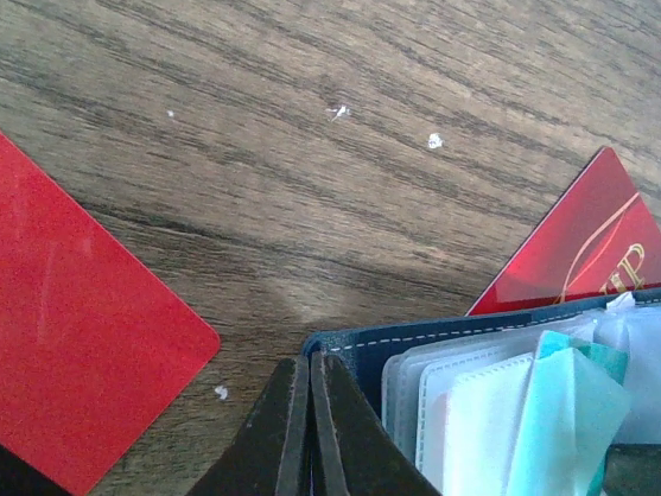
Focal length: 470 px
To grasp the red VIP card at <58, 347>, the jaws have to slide left.
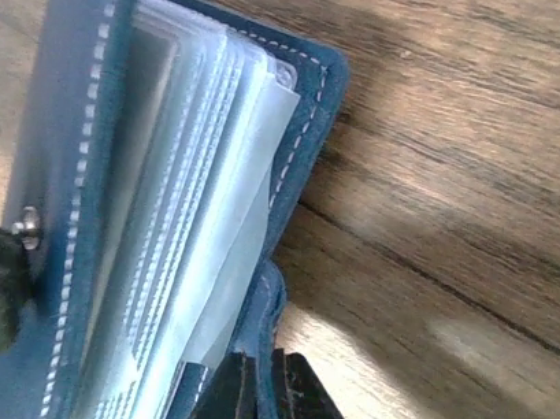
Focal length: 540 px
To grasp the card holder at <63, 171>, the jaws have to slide left.
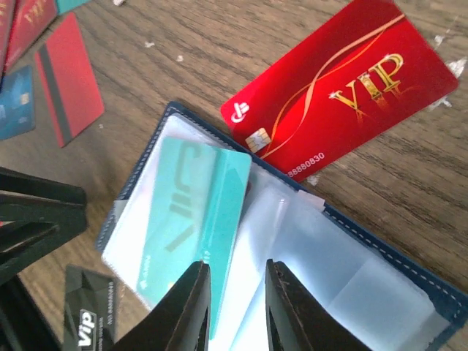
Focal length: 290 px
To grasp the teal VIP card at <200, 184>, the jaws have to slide left.
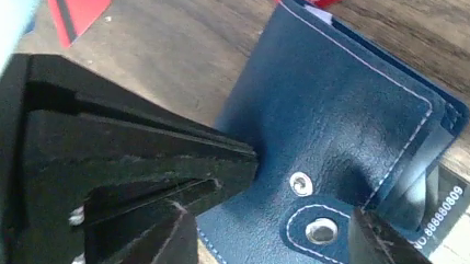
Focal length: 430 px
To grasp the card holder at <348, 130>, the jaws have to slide right.
